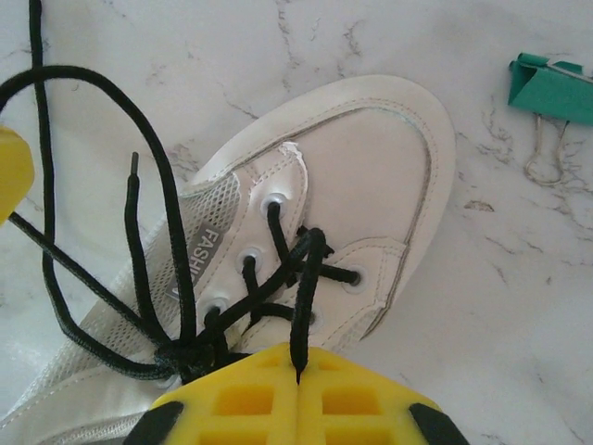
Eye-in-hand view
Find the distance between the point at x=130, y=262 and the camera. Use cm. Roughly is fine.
about 16 cm
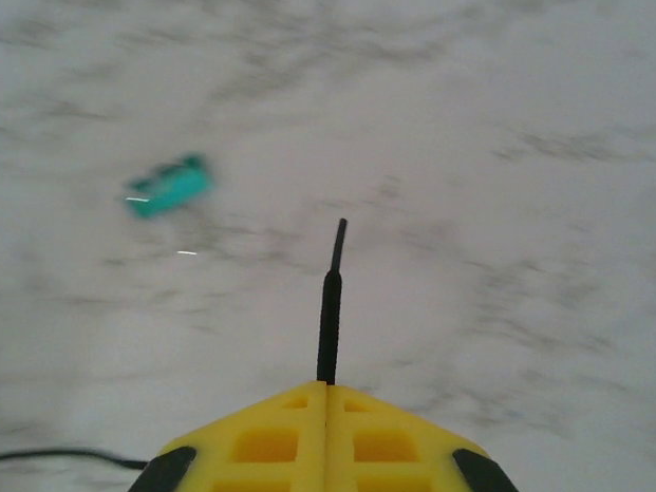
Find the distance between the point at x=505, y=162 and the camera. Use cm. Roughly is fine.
about 25 cm
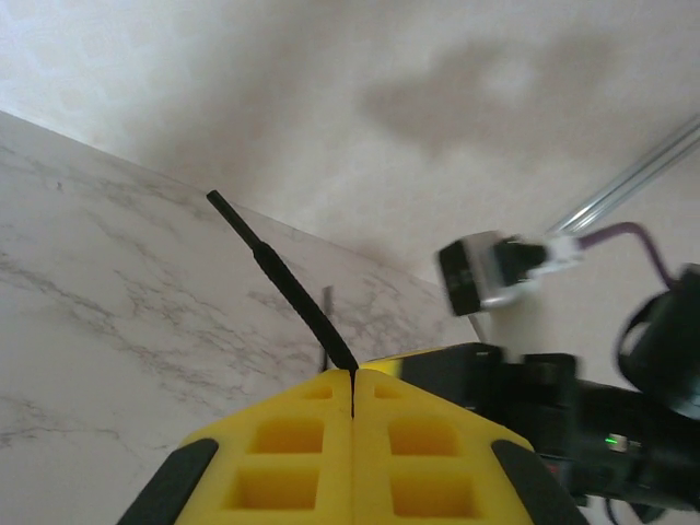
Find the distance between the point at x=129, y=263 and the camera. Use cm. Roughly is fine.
about 44 cm
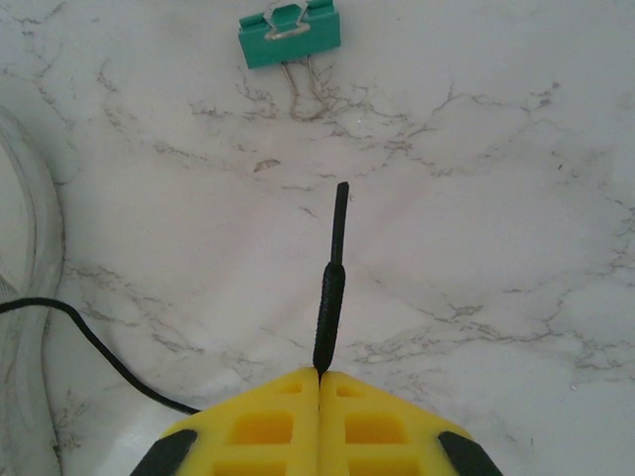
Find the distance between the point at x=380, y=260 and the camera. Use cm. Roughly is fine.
about 21 cm
